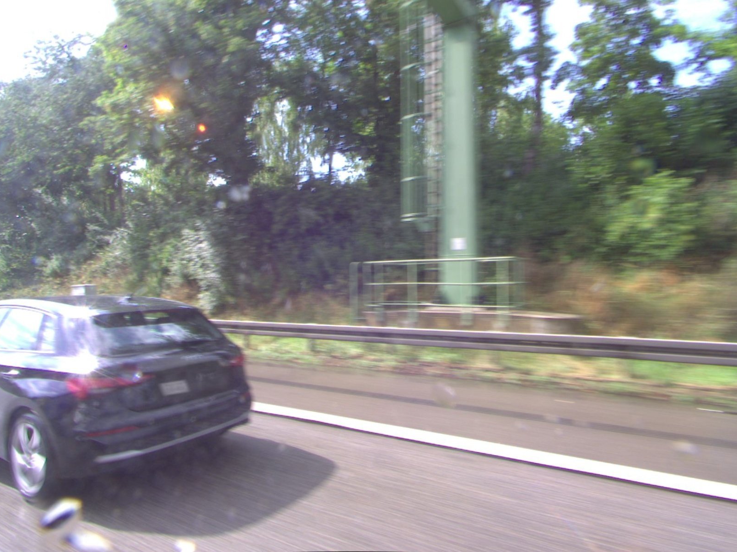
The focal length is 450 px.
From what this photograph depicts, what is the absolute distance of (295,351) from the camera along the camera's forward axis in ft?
33.3

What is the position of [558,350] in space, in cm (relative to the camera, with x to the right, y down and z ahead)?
(293, 111, 713)

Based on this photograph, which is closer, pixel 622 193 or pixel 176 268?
pixel 622 193

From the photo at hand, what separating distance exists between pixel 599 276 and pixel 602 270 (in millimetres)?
354

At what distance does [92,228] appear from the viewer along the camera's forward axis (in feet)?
82.0

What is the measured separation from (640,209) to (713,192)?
170 cm

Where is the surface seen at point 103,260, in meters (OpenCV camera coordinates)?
(-14.26, -0.83, 23.73)

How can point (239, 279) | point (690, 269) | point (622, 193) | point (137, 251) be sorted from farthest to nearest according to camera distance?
1. point (137, 251)
2. point (239, 279)
3. point (622, 193)
4. point (690, 269)

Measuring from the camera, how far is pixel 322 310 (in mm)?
13721

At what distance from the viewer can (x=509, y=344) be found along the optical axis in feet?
24.5

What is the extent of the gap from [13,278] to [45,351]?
29.4m

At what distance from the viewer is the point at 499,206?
13.3 meters

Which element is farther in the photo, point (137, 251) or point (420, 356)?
point (137, 251)

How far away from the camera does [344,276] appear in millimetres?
14435

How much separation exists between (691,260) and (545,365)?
5.30 meters

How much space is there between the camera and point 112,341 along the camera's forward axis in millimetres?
2989

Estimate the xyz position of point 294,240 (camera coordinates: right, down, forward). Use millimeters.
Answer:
(-2674, -1218, 16216)

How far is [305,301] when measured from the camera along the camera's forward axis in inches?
561

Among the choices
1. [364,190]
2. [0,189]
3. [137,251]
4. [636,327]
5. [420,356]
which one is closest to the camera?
[420,356]

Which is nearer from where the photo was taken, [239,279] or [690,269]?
[690,269]

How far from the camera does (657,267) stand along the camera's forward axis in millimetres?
10621

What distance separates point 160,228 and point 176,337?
18.5 metres

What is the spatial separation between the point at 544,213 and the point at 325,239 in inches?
278
